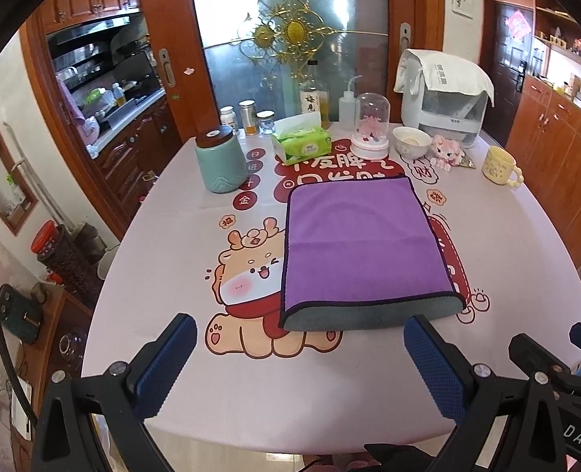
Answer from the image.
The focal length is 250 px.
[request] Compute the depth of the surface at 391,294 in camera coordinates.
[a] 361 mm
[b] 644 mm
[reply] [a] 361 mm
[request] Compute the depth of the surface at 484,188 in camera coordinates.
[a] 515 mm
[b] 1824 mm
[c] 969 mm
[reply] [a] 515 mm
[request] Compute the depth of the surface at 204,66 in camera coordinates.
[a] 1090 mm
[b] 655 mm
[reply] [b] 655 mm
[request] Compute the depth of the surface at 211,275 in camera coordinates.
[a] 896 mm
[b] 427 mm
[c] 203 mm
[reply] [b] 427 mm
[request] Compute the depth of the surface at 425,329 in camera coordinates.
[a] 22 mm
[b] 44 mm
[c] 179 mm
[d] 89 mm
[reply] [d] 89 mm
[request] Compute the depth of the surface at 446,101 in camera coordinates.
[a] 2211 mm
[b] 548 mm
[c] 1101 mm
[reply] [b] 548 mm
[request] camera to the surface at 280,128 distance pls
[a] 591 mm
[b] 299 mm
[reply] [a] 591 mm
